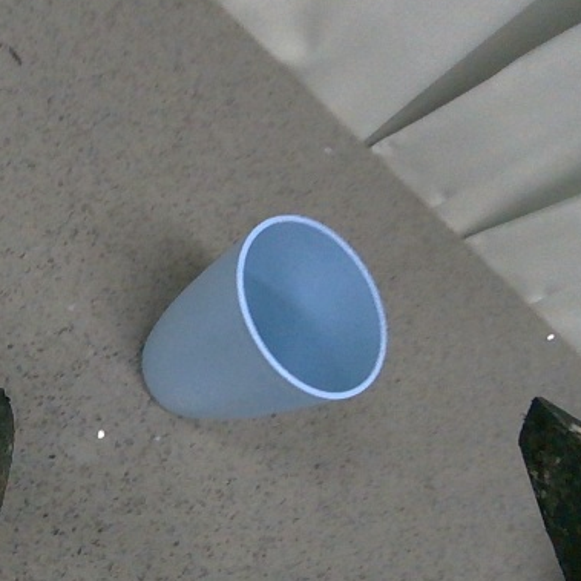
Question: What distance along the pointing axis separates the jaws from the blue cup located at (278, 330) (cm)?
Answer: approx. 18.2cm

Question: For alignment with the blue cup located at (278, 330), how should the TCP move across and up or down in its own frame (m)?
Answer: right: 0.026m, then down: 0.095m

